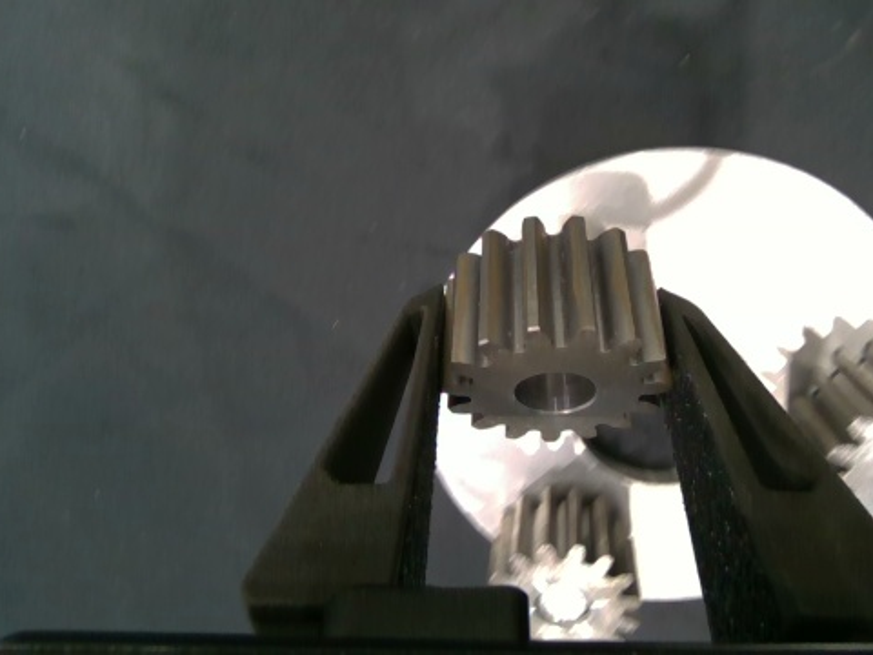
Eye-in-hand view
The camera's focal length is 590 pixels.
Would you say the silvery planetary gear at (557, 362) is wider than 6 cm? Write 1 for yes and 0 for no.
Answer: 0
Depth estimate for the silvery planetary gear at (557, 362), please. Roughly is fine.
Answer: 4 in
